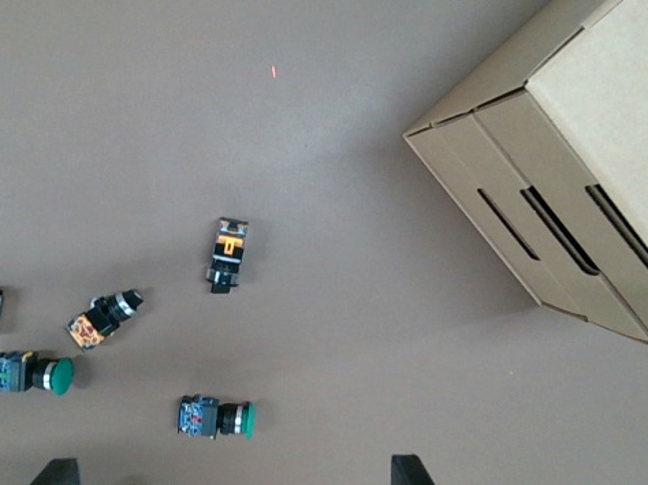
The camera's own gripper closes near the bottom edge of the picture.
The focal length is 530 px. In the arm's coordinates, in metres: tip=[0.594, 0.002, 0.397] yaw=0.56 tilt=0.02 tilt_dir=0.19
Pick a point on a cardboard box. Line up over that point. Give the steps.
Cardboard box: at (573, 130)
Spot straight below the gripper: (248, 282)
Error right in the image ~ 0.191 m
Error up in the image ~ 0.121 m
Image right, in the arm's axes = (cos(yaw), sin(yaw)) = (cos(0.56), sin(0.56)) = (0.847, 0.531)
Image up, in the arm's axes = (-sin(yaw), cos(yaw)) = (-0.531, 0.847)
Move = error right * image right + error up * image up = 0.191 * (0.847, 0.531) + 0.121 * (-0.531, 0.847) = (0.098, 0.204) m
Goal = tip + move = (0.594, 0.002) + (0.098, 0.204) = (0.692, 0.206) m
Length of the move = sqrt(0.098**2 + 0.204**2) = 0.226 m
Lined up before moving (within 0.02 m)? 0.226 >= 0.02, so no
